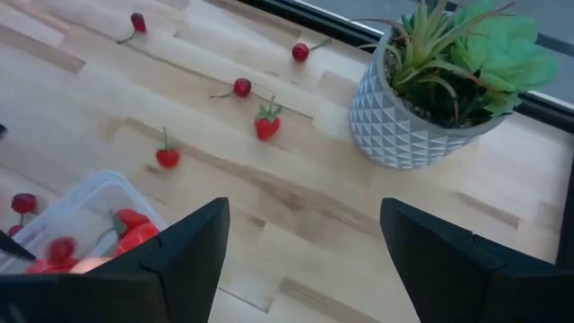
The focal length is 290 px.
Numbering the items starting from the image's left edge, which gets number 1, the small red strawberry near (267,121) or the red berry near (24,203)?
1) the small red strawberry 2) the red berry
2)
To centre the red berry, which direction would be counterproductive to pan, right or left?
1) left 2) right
2)
